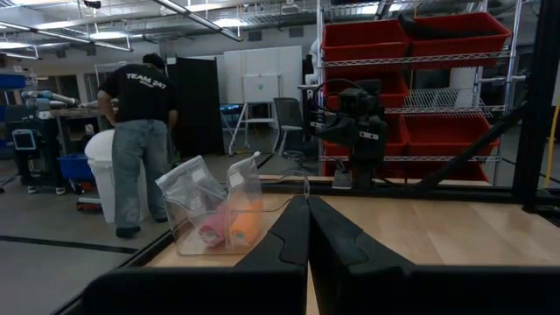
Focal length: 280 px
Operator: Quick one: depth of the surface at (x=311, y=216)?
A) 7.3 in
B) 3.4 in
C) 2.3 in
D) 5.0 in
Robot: B)
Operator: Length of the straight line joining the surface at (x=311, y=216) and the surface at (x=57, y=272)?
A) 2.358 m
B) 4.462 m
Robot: A)
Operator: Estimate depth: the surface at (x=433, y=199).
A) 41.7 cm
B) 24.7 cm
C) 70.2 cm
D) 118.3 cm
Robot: C)
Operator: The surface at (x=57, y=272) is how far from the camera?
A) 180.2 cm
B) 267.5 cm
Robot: A)
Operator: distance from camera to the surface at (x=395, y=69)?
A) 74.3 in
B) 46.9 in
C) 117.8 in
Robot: A)
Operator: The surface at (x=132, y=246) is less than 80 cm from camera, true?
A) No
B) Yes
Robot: A)
